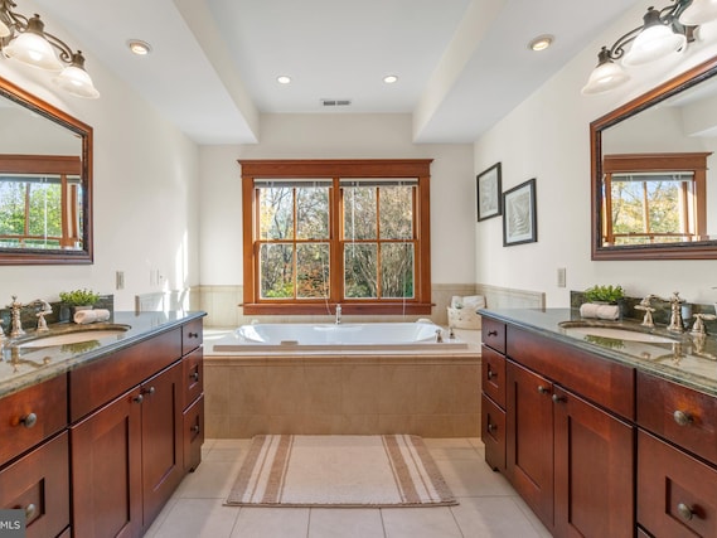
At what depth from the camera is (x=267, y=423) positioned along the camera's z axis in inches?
94.0

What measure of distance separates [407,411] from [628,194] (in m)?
1.71

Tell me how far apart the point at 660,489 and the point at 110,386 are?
5.38 feet

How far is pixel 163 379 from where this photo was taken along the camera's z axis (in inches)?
63.3

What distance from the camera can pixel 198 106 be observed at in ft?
8.93

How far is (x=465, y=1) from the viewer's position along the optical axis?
7.02 ft

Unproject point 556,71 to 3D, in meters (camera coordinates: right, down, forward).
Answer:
(1.20, -1.21, 2.35)

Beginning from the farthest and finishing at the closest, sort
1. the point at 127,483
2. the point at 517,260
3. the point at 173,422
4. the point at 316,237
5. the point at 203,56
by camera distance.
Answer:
the point at 316,237 > the point at 517,260 > the point at 203,56 > the point at 173,422 > the point at 127,483

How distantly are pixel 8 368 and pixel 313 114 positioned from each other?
3249 mm

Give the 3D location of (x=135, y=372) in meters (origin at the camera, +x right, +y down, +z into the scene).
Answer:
(-0.85, 0.39, 1.39)

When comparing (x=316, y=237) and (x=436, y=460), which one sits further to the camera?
(x=316, y=237)

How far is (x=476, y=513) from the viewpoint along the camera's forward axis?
1729 mm

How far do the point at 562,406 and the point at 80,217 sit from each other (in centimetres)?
237

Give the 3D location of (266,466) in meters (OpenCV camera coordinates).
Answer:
(-0.51, 1.09, 2.05)

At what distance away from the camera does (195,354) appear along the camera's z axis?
1.99 meters

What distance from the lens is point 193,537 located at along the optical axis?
154 cm

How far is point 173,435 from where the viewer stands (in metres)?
1.70

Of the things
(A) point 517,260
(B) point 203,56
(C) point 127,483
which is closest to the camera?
(C) point 127,483

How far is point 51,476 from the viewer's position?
97cm

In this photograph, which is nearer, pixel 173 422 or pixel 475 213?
pixel 173 422

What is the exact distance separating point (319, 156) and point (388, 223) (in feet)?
3.11

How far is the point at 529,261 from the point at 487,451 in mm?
1357
